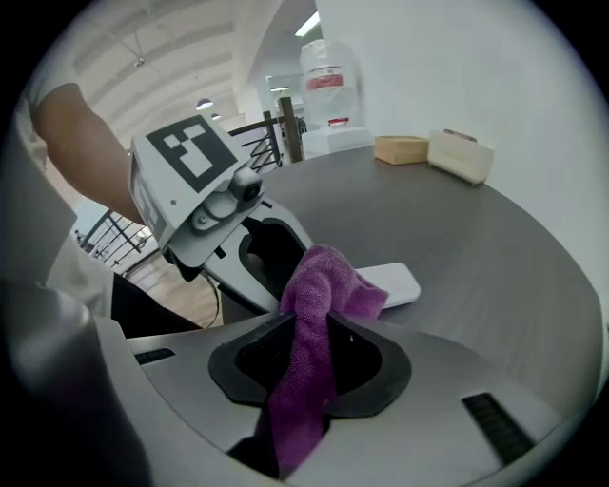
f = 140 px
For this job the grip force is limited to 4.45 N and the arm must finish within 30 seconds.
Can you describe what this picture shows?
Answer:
A gripper holds a purple cloth at a dark table with a white object, a tan box and a clear jug on it, while a second gripper with a black-and-white marker is beside it.
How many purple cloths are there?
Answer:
One
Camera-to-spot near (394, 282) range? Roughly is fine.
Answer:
136 millimetres
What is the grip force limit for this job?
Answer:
4.45 N
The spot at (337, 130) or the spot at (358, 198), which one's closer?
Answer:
the spot at (358, 198)
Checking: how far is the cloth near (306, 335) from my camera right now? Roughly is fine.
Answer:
94 millimetres
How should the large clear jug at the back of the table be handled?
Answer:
Keep it upright and support it firmly so it doesn't tip over.
